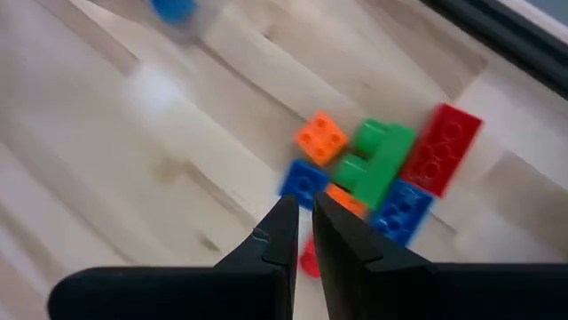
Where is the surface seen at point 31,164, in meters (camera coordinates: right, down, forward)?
(-0.267, 0.007, 0.302)

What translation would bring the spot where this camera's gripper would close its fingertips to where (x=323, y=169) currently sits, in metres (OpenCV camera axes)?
(0.023, -0.009, 0.130)

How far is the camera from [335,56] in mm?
245

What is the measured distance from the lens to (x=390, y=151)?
20.7 centimetres

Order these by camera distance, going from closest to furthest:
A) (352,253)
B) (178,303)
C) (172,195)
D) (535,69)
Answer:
1. (178,303)
2. (352,253)
3. (535,69)
4. (172,195)

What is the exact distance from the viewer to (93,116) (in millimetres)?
288

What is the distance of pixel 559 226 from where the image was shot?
0.215 metres

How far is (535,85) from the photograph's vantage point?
217mm

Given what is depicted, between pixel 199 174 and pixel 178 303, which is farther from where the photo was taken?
pixel 199 174

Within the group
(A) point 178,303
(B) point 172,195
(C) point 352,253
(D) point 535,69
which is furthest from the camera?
(B) point 172,195

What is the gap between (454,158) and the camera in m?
0.208

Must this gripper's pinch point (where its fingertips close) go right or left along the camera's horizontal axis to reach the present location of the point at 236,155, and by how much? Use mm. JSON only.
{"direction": "left", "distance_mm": 52}

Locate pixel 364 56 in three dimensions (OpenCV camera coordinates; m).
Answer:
(0.068, -0.084, 0.240)

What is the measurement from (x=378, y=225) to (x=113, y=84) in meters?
0.279

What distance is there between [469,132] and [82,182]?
1.156 ft

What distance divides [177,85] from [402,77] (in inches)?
7.91

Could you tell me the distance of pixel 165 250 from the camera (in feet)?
0.903

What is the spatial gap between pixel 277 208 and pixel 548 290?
64 millimetres

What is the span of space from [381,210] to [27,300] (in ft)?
1.230

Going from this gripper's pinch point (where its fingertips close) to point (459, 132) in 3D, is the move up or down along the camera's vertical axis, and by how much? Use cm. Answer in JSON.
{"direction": "up", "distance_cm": 3.6}

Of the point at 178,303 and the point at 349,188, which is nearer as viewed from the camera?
the point at 178,303

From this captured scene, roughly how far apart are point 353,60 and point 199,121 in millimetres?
147

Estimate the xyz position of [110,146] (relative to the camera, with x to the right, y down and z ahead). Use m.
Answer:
(-0.171, -0.011, 0.285)

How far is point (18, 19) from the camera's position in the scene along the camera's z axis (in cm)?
30.3

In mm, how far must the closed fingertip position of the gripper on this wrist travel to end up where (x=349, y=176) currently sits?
116

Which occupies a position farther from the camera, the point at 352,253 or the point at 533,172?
the point at 533,172

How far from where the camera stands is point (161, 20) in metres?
0.273
